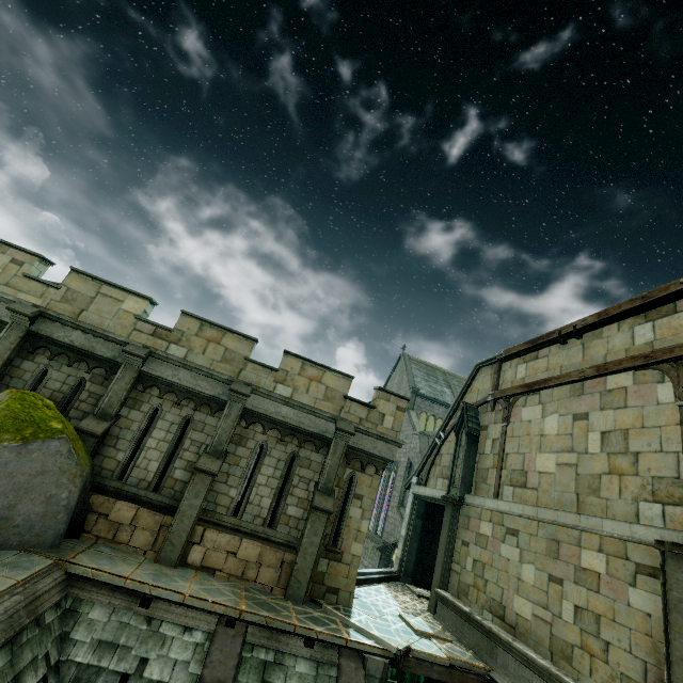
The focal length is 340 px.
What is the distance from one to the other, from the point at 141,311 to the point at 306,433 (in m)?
6.53

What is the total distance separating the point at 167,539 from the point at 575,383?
41.4 feet

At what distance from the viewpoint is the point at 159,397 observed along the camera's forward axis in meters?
10.2

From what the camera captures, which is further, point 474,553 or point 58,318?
point 474,553

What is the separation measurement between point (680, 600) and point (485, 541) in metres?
5.81

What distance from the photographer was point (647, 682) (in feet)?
20.7

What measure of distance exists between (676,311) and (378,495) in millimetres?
30917

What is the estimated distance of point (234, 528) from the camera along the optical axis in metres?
9.66

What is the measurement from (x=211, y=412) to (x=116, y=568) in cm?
420

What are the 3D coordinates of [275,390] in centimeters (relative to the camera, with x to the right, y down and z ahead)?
(-213, 158, 1110)

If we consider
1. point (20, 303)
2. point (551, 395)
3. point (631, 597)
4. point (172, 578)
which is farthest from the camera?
point (551, 395)

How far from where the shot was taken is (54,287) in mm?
10328

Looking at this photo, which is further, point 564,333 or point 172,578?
point 564,333

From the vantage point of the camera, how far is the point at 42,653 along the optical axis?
592cm

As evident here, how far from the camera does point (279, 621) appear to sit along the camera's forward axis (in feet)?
25.7

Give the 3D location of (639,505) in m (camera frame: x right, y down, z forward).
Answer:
(6.80, 3.73, 7.78)

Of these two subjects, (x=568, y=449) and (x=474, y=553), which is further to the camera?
(x=474, y=553)

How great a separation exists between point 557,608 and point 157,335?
13111 millimetres

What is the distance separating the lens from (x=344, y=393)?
38.3ft

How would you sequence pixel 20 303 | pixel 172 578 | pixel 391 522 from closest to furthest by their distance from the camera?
pixel 172 578 < pixel 20 303 < pixel 391 522

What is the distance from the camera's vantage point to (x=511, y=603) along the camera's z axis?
376 inches

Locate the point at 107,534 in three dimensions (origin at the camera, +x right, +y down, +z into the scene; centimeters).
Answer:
(-603, 496, 879)

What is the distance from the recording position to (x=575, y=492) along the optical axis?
9344 millimetres
